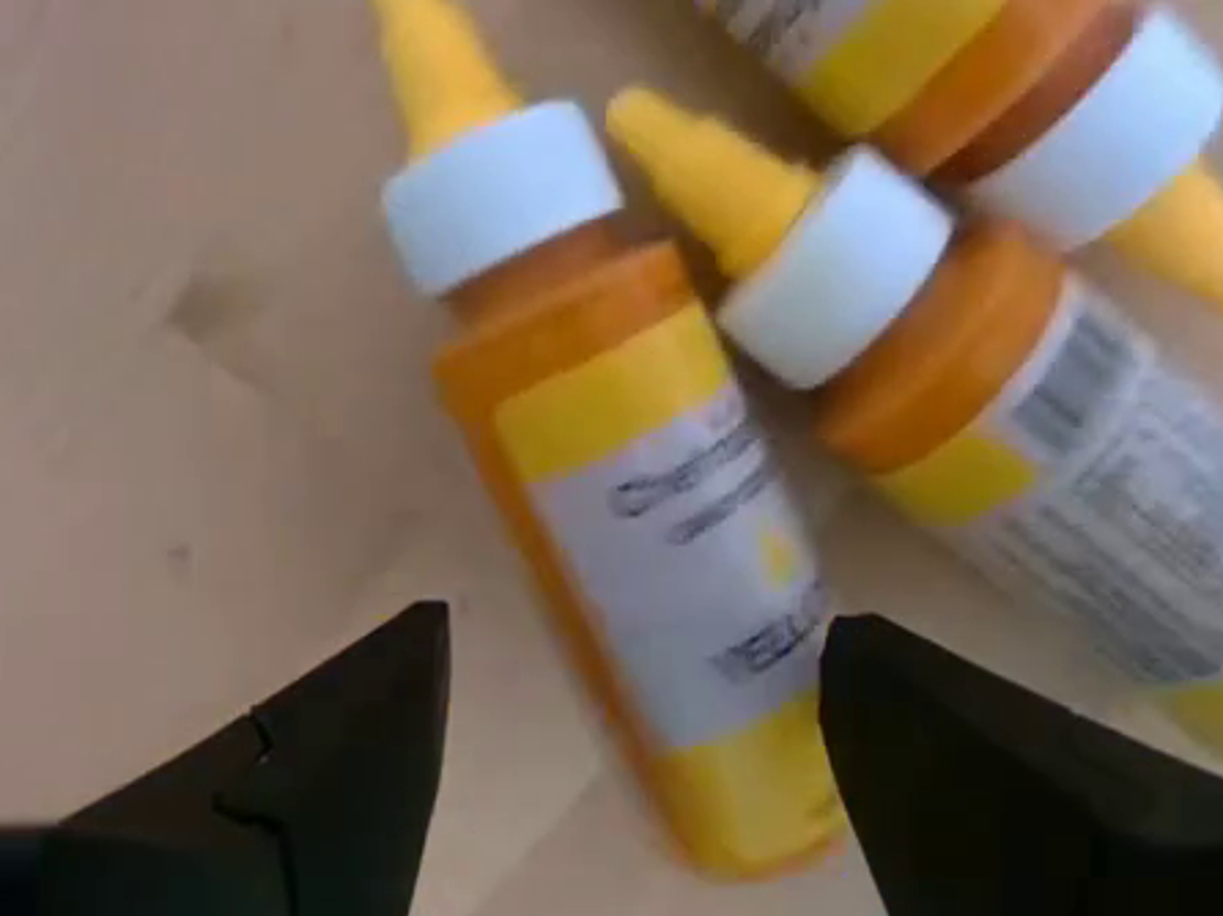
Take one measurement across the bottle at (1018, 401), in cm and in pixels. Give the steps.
Physical size ≈ 3.1 cm
Opposite edges: (916, 520), (1104, 302)
Size in pixels = sqrt((1104 - 916)^2 + (520 - 302)^2) = 288 px
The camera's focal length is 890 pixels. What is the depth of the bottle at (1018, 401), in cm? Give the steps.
Distance from the camera = focal length * physical size / size in pixels = 890 * 3.1 / 288 = 9.6 cm
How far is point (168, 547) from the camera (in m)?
0.125
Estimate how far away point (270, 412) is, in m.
0.123
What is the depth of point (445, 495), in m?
0.125
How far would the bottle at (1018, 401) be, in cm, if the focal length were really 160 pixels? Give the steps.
Distance from the camera = focal length * physical size / size in pixels = 160 * 3.1 / 288 = 1.7 cm
